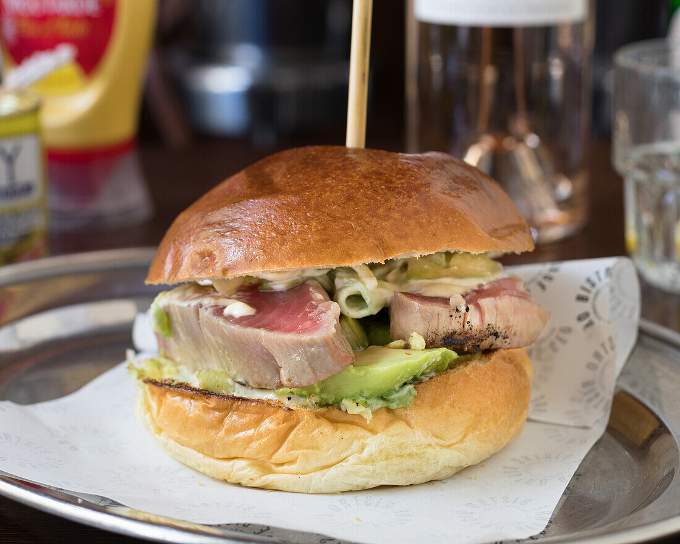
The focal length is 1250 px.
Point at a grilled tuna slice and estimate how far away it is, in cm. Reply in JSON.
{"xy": [258, 335], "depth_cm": 33.3}
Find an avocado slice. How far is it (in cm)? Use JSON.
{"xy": [376, 374], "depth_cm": 33.0}
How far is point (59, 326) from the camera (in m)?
0.438
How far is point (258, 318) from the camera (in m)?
0.340
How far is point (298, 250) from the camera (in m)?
0.328
